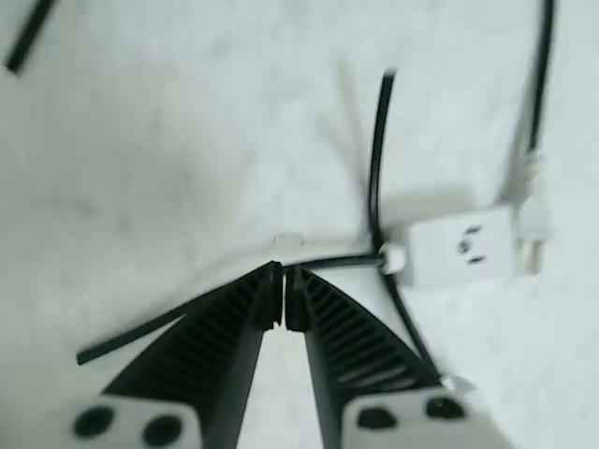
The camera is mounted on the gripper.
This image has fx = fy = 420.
In this image, the depth of the spot at pixel <296, 80> is roughly 18.7 centimeters.
In the real scene, the spot at pixel <142, 78> and the white outlet socket at <462, 248> are separated by 15.0 centimeters, point to point.
Relative to the camera, the white outlet socket at <462, 248> sits at a depth of 17.7 centimeters.
The estimated depth of the spot at pixel <262, 53> from the camera is 18.5 centimeters.
The depth of the spot at pixel <92, 345> is 17.0 centimeters.
Measured from the camera, the spot at pixel <142, 78> is 17.7 centimeters away.
